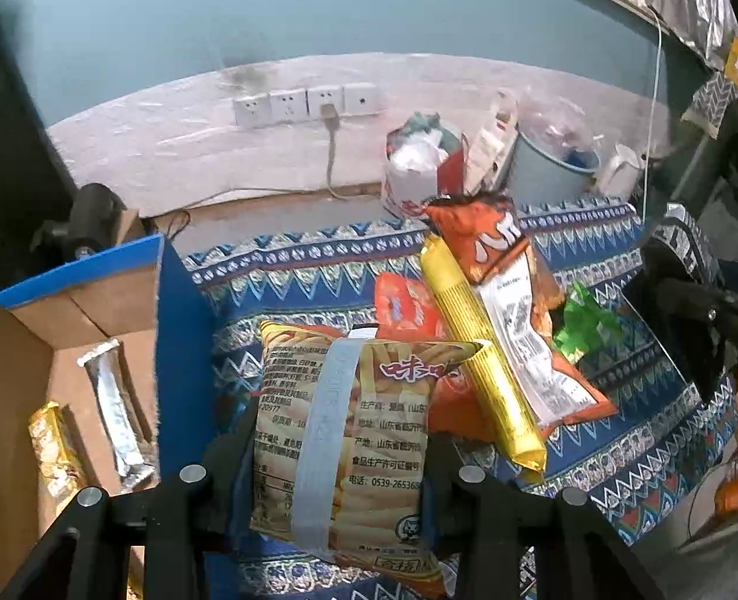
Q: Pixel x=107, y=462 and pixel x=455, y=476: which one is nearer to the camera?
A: pixel x=455, y=476
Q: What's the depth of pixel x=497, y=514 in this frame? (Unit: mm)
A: 64 millimeters
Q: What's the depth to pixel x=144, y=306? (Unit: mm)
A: 280 millimeters
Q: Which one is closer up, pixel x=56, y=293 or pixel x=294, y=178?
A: pixel x=56, y=293
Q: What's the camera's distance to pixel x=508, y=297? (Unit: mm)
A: 259 millimeters
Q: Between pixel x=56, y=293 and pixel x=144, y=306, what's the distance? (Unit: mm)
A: 92 millimeters
